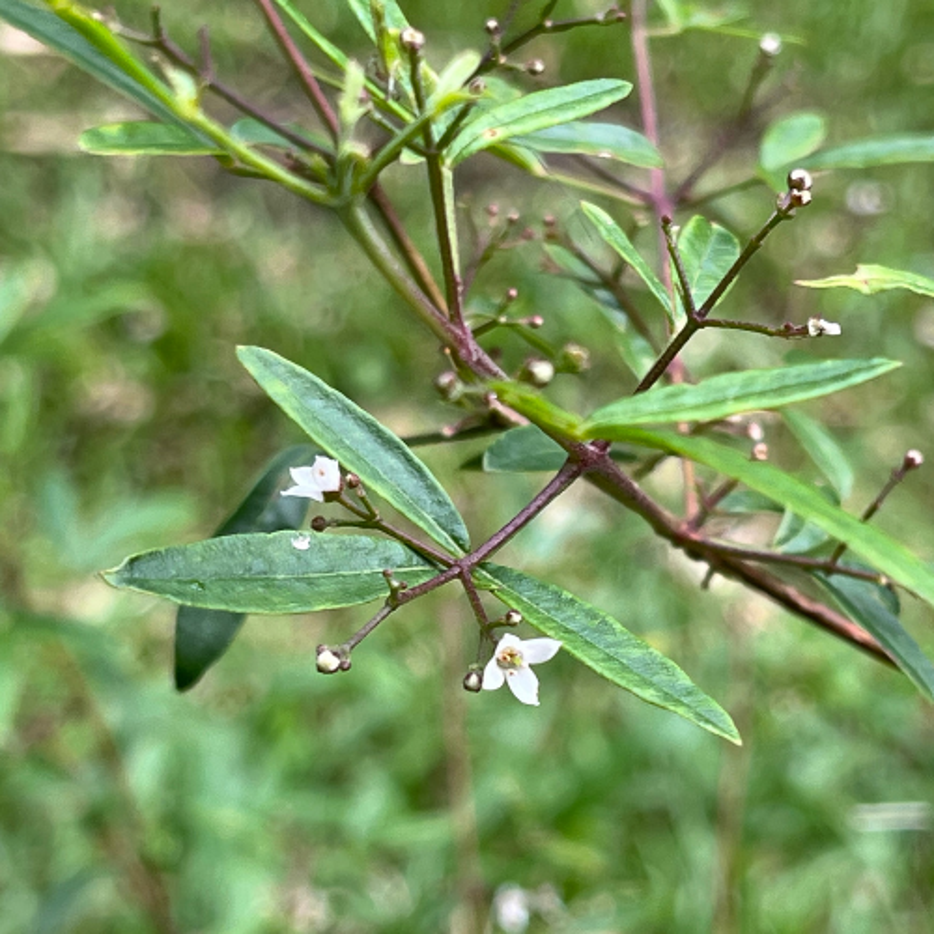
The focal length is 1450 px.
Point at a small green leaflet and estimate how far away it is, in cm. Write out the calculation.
Position in the image: (271, 570)
Opposite edges: (103, 578), (436, 570)
Apparent size = sqrt((436 - 103)^2 + (578 - 570)^2) = 333 px
Actual size ≈ 3.3 cm
Depth = focal length * actual size / apparent size = 1450 * 3.3 / 333 = 14.4 cm
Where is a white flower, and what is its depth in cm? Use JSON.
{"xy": [518, 665], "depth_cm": 16.0}
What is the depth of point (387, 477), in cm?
15.3
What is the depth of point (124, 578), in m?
0.14
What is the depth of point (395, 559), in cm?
15.1
